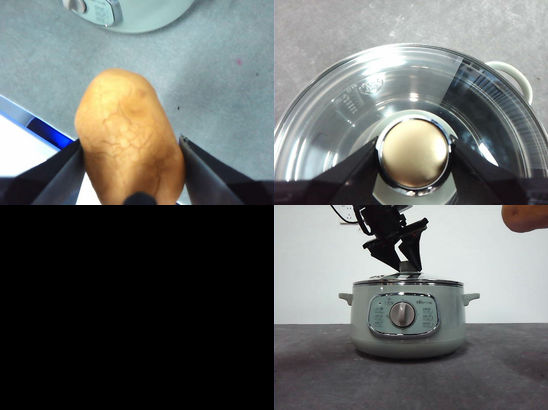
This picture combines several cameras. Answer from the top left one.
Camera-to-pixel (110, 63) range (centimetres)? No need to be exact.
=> 35
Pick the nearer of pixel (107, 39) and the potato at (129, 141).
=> potato at (129, 141)
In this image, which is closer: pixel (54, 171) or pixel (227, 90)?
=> pixel (54, 171)
